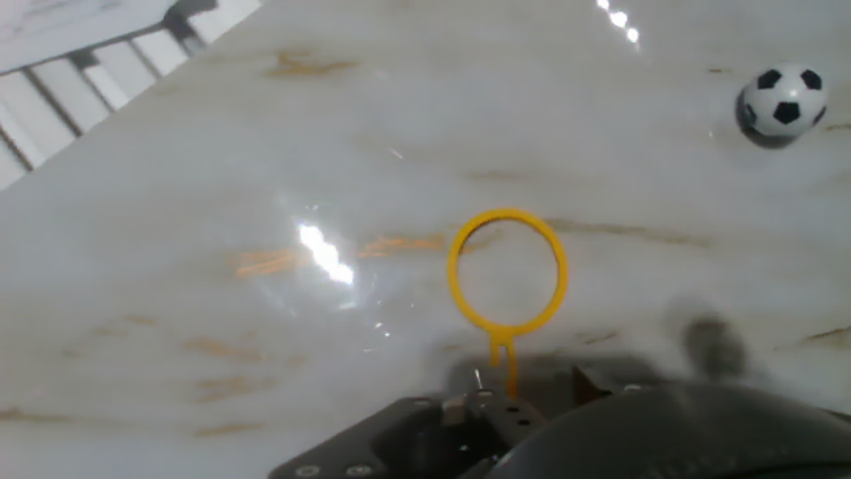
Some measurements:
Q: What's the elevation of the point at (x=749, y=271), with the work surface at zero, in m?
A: Its height is 0.000m.
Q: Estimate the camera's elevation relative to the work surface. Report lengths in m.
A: It's 0.281m up.
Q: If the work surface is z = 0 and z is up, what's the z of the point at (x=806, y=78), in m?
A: Its height is 0.034m.
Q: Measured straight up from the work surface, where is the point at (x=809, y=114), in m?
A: Its height is 0.030m.
